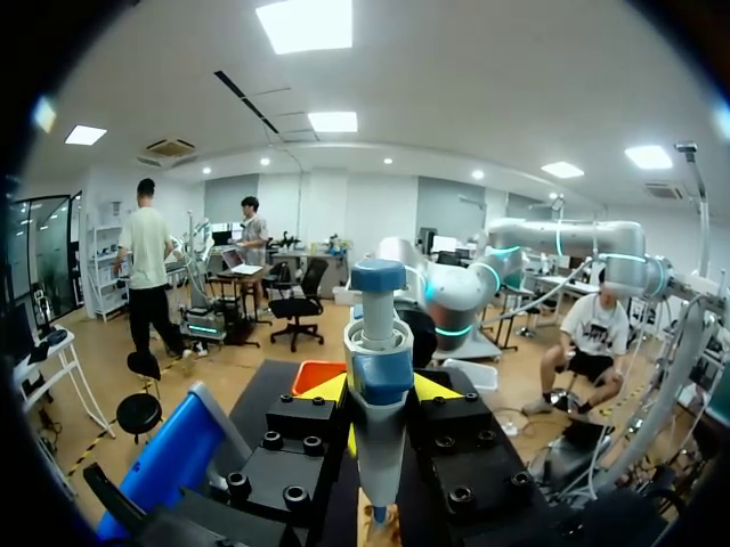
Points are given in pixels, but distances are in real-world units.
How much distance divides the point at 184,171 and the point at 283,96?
3.478 m

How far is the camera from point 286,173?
15.937 ft

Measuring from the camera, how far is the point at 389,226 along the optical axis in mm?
5248

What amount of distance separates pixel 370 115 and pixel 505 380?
326.5cm

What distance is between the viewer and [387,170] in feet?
15.711

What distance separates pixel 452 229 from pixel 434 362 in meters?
4.038

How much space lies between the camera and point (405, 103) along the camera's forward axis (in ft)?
6.791

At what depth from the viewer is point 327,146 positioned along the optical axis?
10.802 ft

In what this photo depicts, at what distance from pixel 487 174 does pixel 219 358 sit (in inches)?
207.12

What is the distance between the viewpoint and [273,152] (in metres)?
3.382

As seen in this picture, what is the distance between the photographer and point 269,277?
10.456ft

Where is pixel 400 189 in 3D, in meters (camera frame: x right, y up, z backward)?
(0.547, 2.121, -5.096)

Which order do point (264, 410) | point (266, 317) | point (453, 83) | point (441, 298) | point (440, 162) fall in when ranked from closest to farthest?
point (441, 298)
point (264, 410)
point (453, 83)
point (266, 317)
point (440, 162)

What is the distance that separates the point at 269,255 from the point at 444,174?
3.940 meters

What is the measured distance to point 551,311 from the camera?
3.848 metres

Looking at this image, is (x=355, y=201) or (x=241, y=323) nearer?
(x=241, y=323)

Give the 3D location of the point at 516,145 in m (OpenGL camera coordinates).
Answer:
(2.001, 2.003, -2.622)

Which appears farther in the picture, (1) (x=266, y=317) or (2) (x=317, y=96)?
(1) (x=266, y=317)

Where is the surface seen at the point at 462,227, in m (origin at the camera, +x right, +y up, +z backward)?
(2.051, 1.369, -5.411)

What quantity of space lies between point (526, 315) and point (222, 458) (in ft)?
15.029

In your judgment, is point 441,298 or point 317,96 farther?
point 317,96

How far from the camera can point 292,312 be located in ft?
7.521

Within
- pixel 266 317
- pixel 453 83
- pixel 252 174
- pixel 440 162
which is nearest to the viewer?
pixel 453 83
